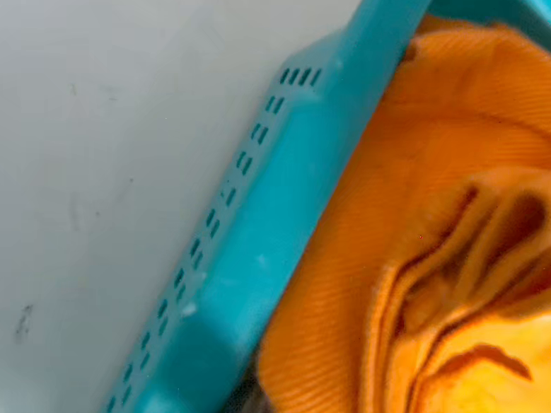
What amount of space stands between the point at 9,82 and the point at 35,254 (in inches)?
2.05

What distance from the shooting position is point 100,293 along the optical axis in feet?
0.653

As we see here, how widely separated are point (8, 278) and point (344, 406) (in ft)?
0.408

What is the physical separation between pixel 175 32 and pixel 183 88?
1.9cm

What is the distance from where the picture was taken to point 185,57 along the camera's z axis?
183 mm

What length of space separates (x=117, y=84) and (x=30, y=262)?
0.060 m

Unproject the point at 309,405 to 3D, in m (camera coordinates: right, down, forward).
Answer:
(0.008, 0.037, 0.106)

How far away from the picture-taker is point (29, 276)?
0.188 m

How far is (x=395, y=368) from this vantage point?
0.365 feet

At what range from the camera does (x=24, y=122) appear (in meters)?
0.173

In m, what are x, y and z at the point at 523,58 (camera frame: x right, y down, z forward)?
(0.066, -0.037, 0.114)

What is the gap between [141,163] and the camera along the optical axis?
0.189m

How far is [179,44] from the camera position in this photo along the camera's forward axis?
181 millimetres

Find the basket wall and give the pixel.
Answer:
[264, 225]

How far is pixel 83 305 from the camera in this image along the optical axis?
19.8 cm
